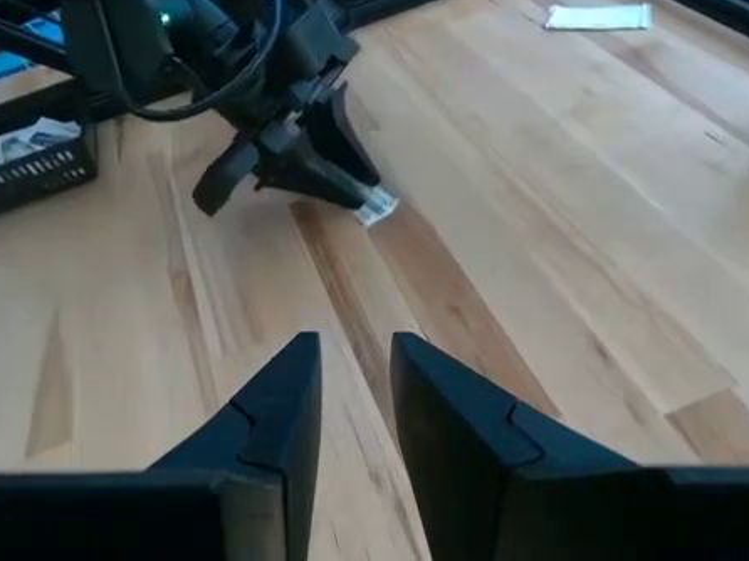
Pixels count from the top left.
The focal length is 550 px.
**Question:** How far must the end effector move forward until its tips are level with the wrapper at x=375, y=209? Report lengths in inches. Answer in JSON.
**Answer:** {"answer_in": 11.9}

**Question:** Does reaching the wrapper at x=375, y=209 mean moving the hand left or right? Answer in JSON.
**Answer:** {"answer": "right"}

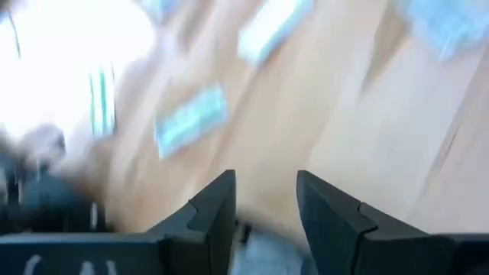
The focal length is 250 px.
**Question:** How far must the end effector move forward until its tips are level with the packets at x=191, y=125? Report lengths in inches. Answer in JSON.
**Answer:** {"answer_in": 6.3}

**Question:** Does reaching the packets at x=191, y=125 mean moving the hand left or right? Answer in JSON.
**Answer:** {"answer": "left"}

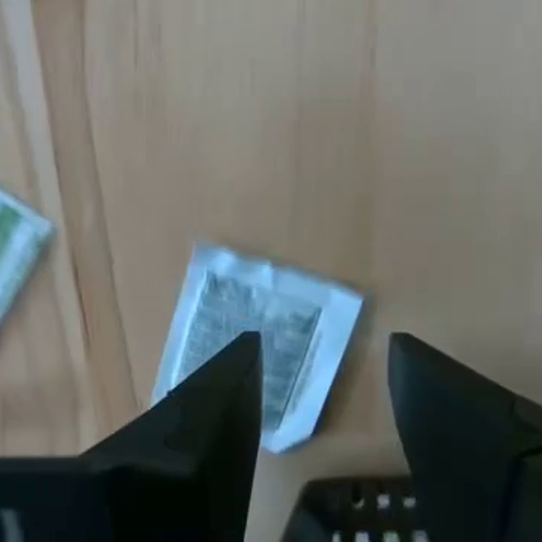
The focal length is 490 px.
**Question:** How far must the end effector move forward until its tips are level with the square white sachet at x=286, y=339? Report lengths in inches. Answer in JSON.
**Answer:** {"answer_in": 1.3}

**Question:** Does reaching the square white sachet at x=286, y=339 mean moving the hand left or right? Answer in JSON.
**Answer:** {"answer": "left"}

